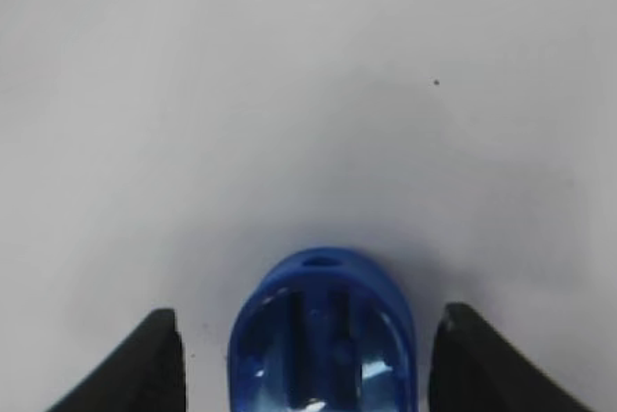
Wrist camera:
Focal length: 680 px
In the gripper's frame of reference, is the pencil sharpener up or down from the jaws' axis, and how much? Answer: Down 1 cm
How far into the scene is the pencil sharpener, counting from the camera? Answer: 13 cm
